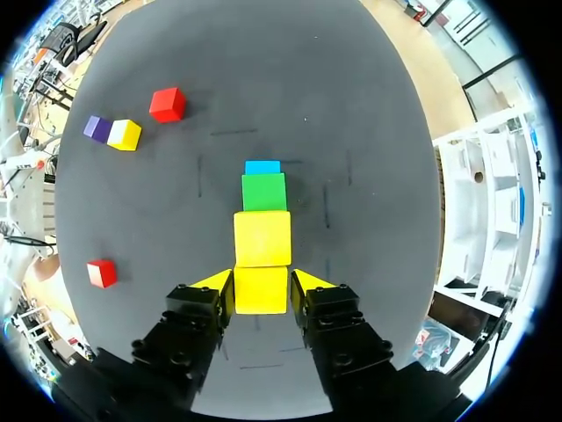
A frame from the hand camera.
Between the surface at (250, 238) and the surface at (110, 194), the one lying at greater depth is the surface at (110, 194).
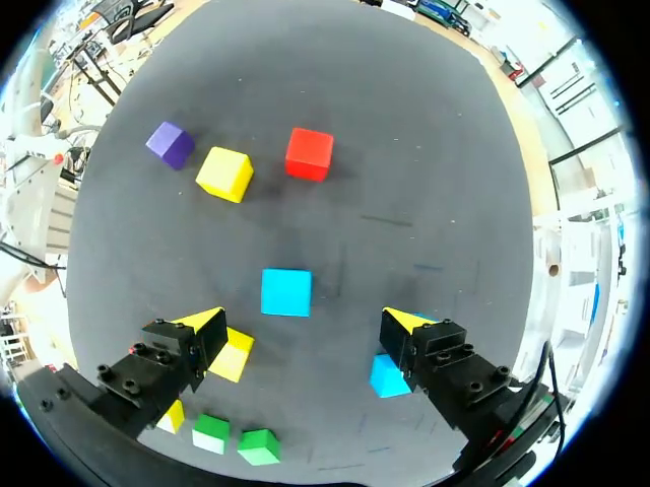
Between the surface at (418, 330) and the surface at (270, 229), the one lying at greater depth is the surface at (270, 229).
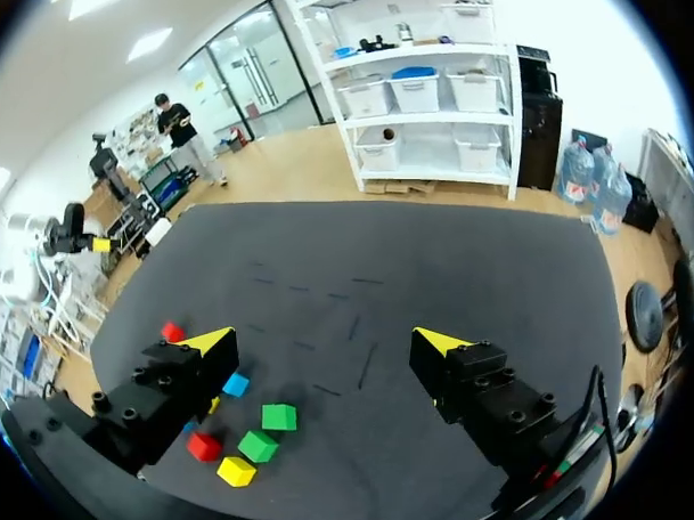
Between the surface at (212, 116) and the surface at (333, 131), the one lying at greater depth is the surface at (212, 116).
